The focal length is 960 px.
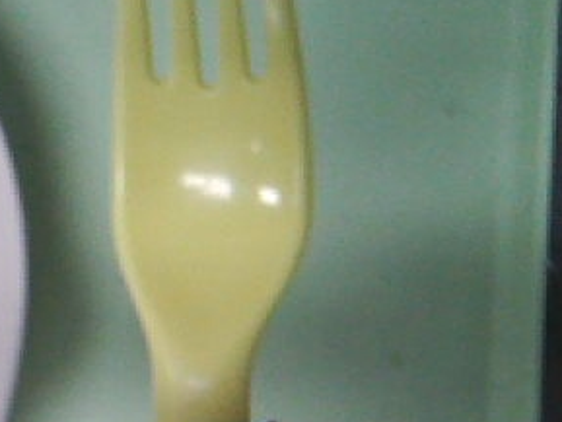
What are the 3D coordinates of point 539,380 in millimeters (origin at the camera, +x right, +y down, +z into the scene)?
(62, 41, 240)

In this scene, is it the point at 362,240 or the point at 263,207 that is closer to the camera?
the point at 263,207

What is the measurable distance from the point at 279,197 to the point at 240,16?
0.075 ft

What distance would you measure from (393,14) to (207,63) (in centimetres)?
13.0

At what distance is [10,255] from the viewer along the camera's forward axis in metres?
0.21

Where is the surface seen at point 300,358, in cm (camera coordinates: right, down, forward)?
(0.5, 3.6, 23.5)

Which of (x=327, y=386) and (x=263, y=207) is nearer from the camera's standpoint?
(x=263, y=207)

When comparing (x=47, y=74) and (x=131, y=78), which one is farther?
(x=47, y=74)

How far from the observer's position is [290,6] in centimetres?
12.3

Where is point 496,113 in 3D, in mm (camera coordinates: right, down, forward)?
(52, -24, 244)

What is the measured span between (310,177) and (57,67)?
134 millimetres

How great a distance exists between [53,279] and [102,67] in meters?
0.05

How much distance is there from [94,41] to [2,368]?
8.5cm

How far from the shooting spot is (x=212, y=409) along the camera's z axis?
0.363 ft

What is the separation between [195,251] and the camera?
11.7 cm

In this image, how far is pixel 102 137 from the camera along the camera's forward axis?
236 millimetres

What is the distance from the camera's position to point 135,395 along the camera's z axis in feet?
0.76

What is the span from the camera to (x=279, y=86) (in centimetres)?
12.0

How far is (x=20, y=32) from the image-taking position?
23.7 centimetres

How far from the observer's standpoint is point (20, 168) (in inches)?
9.23

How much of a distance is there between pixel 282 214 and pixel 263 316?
0.01 meters
